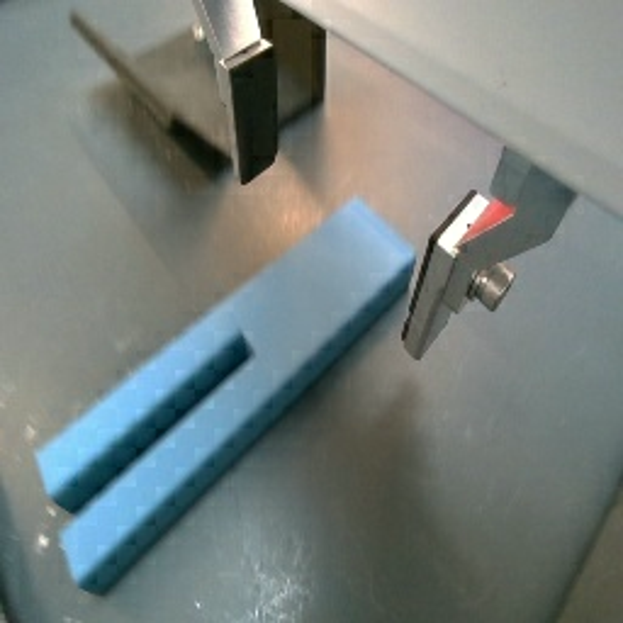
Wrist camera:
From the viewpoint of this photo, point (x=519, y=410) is 147 mm away.
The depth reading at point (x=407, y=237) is 192 mm.
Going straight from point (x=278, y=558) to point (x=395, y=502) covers 42 mm.
